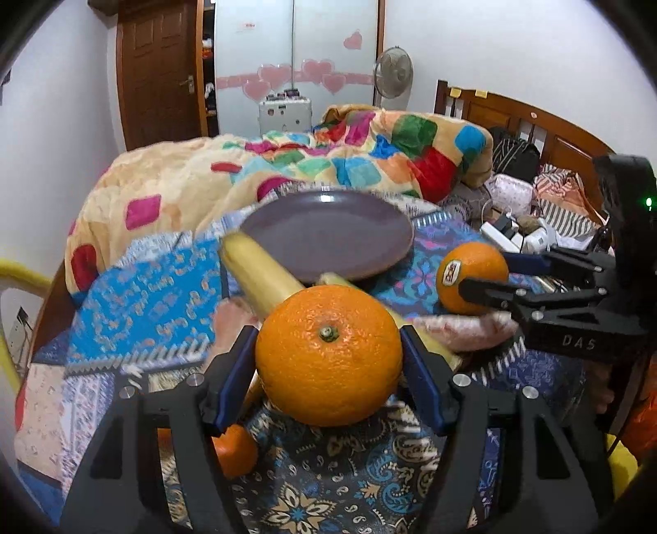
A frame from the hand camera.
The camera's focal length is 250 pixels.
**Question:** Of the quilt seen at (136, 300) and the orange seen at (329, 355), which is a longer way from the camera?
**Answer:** quilt

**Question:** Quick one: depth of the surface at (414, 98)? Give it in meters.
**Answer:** 1.574

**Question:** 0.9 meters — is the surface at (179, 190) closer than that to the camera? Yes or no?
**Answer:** Yes.

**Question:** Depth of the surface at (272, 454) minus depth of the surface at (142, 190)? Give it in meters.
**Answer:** -0.343

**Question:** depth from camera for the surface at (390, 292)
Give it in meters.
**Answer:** 0.221

